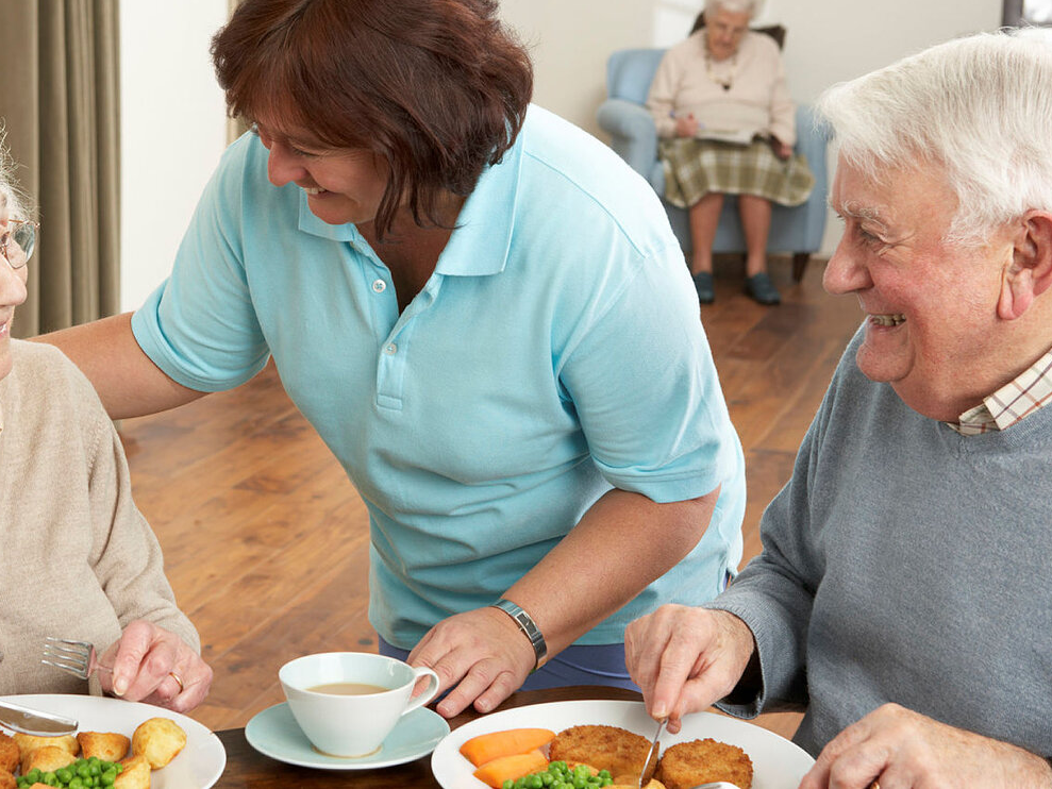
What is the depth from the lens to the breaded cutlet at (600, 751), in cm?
112.7
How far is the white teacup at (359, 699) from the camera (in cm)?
109.2
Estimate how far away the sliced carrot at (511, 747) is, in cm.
113.0
